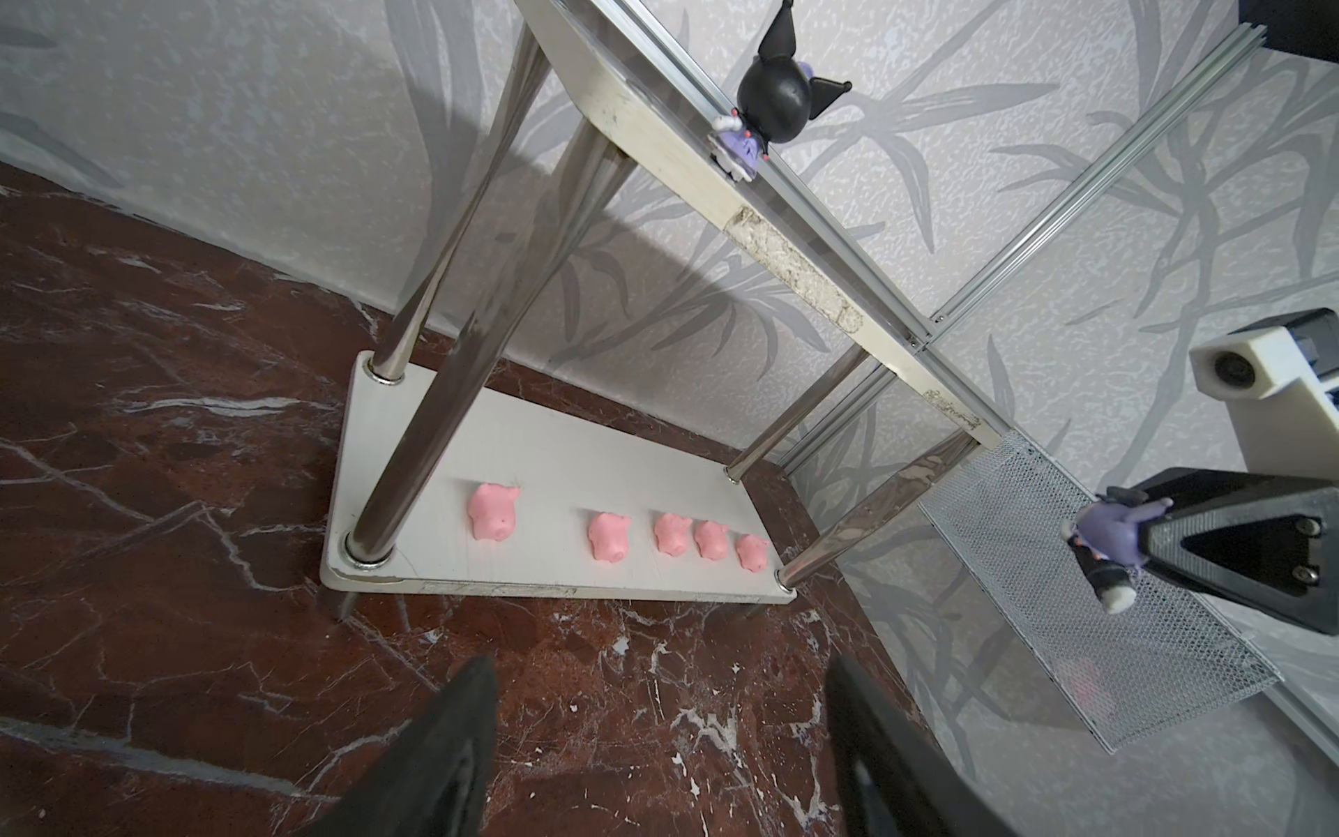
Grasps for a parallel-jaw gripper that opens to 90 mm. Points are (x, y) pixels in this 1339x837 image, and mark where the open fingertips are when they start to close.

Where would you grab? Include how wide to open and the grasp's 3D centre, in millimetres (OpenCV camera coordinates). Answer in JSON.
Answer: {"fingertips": [[572, 525], [630, 536]], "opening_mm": 66, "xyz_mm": [-59, 97, 428]}

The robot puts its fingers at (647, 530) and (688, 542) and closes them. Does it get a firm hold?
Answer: Yes

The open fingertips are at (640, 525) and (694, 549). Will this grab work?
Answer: Yes

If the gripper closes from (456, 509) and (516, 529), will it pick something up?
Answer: Yes

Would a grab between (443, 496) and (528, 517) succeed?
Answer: Yes

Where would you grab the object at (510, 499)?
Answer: [[452, 512], [520, 525]]

